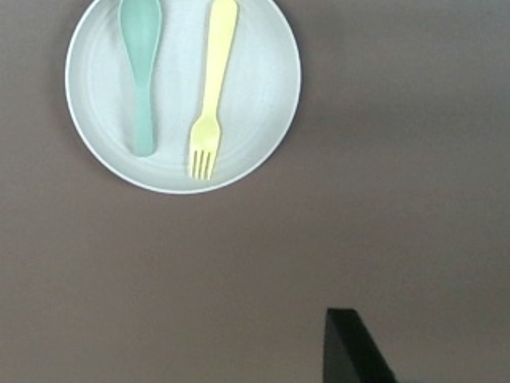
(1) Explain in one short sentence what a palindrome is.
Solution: A palindrome is a word or phrase that reads the same forwards and backwards.
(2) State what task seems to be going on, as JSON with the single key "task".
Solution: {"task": "arranging or picking up tableware"}
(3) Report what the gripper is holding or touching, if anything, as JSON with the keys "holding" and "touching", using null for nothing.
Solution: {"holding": null, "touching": null}
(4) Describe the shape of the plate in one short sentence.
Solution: The plate is round.
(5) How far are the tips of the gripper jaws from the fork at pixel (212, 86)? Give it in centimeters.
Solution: 38.6
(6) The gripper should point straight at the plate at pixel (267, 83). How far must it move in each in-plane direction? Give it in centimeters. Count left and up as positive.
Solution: (-8.5, 5.2)
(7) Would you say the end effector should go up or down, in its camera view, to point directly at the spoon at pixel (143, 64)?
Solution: up
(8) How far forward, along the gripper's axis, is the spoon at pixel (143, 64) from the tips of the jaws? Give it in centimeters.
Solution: 36.9
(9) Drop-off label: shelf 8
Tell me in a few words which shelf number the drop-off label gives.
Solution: Shelf 8
